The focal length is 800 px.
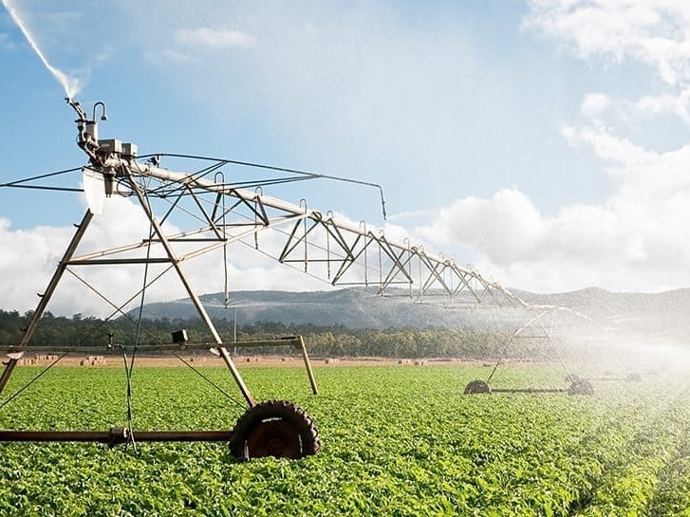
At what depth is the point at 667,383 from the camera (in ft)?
137

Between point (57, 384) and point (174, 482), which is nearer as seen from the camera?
point (174, 482)

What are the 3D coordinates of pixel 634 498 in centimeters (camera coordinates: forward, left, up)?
(1075, -395, -328)

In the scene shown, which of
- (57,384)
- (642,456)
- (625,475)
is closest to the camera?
(625,475)

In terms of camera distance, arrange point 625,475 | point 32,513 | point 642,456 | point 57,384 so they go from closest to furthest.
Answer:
1. point 32,513
2. point 625,475
3. point 642,456
4. point 57,384

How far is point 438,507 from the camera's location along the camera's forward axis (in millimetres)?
9763

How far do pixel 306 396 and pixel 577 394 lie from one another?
35.5 ft

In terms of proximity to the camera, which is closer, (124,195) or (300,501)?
(300,501)

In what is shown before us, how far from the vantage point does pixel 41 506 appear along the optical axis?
10.3 meters

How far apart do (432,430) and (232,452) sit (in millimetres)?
6010

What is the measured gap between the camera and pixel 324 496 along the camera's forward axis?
34.2ft

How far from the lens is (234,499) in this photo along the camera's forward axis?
10093 millimetres

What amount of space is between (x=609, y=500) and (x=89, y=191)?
939cm

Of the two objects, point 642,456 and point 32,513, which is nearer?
point 32,513

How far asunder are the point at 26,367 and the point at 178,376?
22534mm

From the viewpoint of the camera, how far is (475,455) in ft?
47.3

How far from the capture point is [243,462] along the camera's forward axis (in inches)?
516

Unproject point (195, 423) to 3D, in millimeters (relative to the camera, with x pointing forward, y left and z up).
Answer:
(21761, 4005, -4427)

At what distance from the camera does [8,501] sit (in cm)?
1046

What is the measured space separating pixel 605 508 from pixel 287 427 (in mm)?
5321

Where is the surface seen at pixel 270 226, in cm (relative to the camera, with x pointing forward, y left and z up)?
(1656, 151, 66)

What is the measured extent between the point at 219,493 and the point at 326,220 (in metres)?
8.71

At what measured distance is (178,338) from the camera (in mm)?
13861
